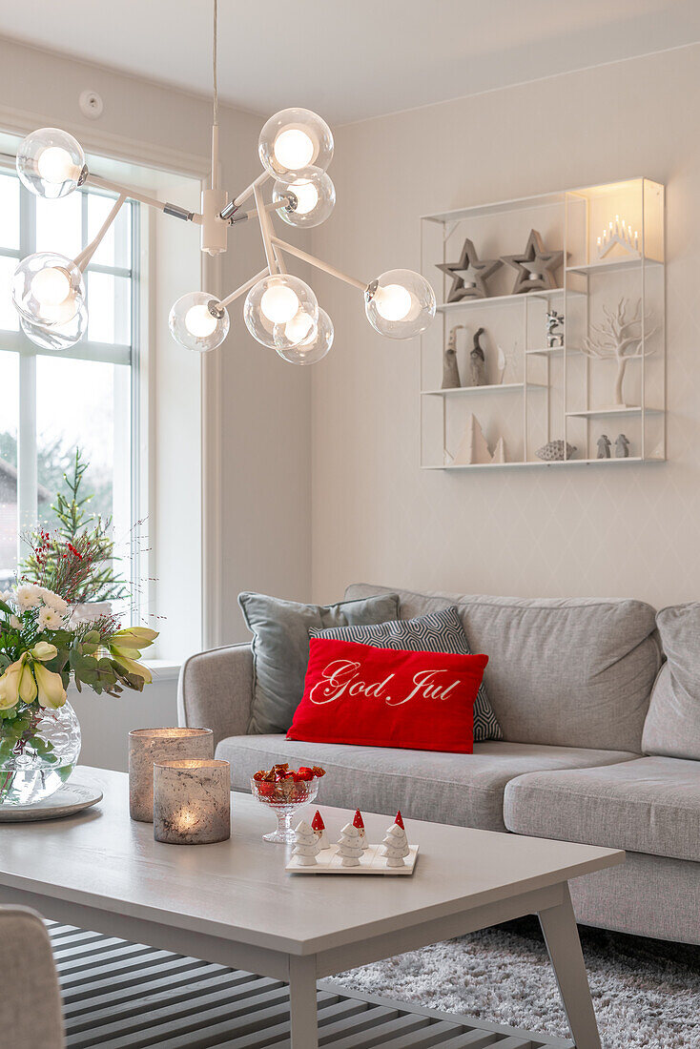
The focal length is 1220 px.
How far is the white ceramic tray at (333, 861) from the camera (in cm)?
203.5
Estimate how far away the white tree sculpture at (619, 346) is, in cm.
405.5
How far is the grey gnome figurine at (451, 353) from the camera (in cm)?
449.6
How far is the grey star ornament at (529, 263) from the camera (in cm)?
423.0
